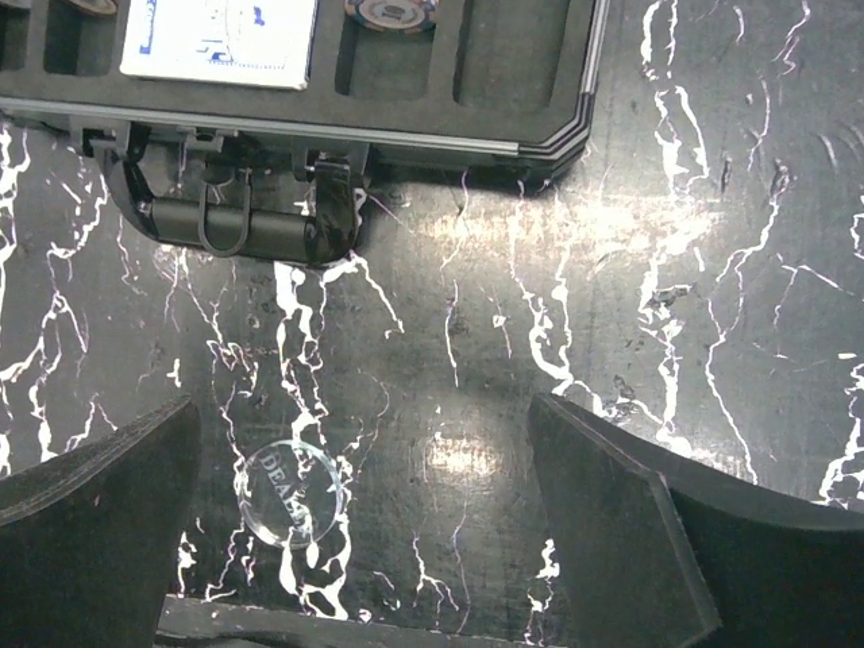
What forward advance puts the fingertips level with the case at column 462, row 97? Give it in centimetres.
about 16.4 centimetres
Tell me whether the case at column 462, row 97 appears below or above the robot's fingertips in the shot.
above
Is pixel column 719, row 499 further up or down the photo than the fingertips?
down
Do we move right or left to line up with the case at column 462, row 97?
right
